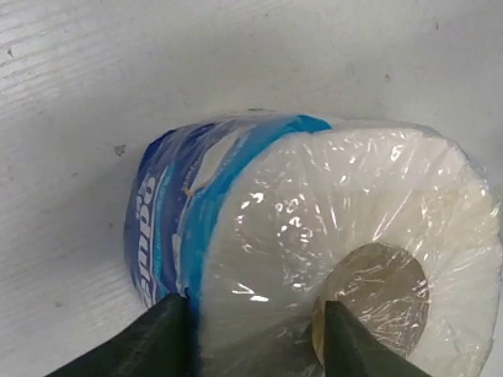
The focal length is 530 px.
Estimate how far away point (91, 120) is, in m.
0.211
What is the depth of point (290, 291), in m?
0.136
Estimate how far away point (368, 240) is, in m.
0.141
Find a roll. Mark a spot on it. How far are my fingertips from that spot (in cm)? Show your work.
Where the fingertips would meet: pixel (255, 309), depth ≈ 14.9 cm
Roll: pixel (300, 210), depth ≈ 13.2 cm
Ahead = object depth - fingertip depth = 13.2 - 14.9 = -1.7 cm
Right of the fingertips ≈ 1.2 cm
Down from the fingertips ≈ -2.6 cm
Total distance = √(ahead² + right² + down²) = √((-1.7)² + 1.2² + (-2.6)²) = 3.3 cm
